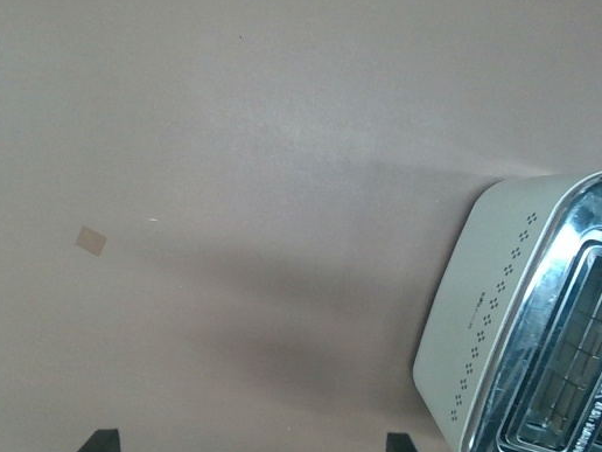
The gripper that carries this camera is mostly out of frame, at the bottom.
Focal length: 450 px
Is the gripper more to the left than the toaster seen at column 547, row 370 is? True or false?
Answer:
true
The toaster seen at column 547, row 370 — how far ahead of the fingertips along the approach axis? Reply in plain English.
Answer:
Along the tool axis, the toaster seen at column 547, row 370 sits beyond the tool tip by 13.6 cm.
